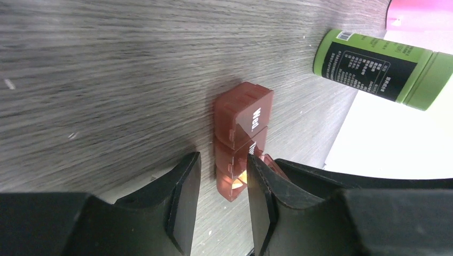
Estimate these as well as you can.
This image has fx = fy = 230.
Seen from the wrist camera, the green bottle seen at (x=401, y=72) is offset from the fingertips by 15.2 centimetres to the right.
The gripper's remaining advance to be level with the green bottle is 7.9 centimetres.
